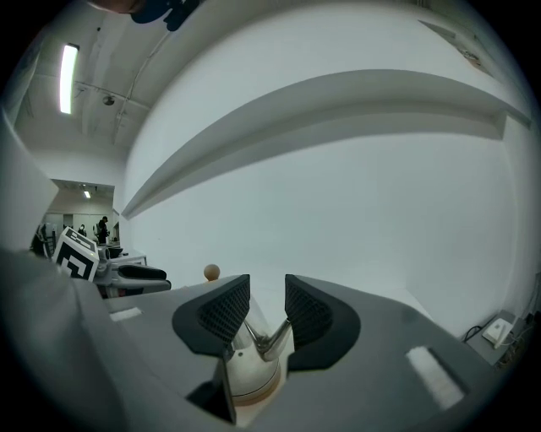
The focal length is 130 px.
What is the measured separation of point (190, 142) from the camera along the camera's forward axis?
498 mm

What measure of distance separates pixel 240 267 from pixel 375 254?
0.541 meters

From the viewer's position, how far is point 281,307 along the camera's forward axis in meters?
0.474

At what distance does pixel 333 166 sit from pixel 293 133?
0.204 metres

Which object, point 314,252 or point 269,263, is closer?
point 314,252

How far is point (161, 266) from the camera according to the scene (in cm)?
97.0

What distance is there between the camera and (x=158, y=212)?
954mm

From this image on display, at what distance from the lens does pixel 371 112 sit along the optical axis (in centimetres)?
31.9

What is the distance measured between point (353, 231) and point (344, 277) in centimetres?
16.1

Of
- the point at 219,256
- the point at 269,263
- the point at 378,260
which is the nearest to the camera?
the point at 378,260

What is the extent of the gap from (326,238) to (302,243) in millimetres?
87

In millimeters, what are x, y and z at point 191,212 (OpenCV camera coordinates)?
(-483, -12, 705)

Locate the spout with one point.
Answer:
(268,341)

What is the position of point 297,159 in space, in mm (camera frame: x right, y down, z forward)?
(97, -204, 443)

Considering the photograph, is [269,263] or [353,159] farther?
[269,263]

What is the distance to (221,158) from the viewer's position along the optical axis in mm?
600

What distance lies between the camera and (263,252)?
504mm

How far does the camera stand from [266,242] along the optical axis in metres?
0.497
